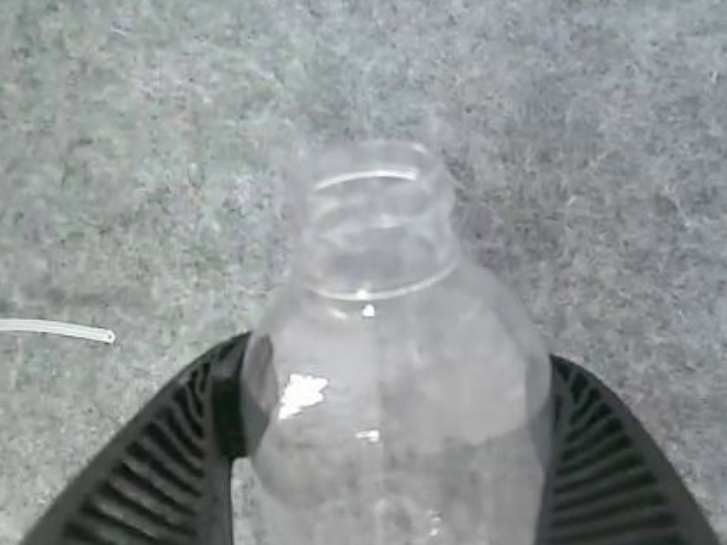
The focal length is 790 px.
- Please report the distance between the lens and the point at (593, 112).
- 8.6 inches.
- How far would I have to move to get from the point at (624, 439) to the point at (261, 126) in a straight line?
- 5.9 inches.
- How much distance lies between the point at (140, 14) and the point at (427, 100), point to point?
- 3.5 inches.
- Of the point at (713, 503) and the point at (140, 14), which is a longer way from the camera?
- The point at (140, 14).
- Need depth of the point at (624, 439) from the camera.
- 4.2 inches.
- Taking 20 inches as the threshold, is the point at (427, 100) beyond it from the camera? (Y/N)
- N.
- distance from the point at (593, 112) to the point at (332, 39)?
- 3.1 inches.
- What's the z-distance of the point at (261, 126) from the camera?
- 8.9 inches.
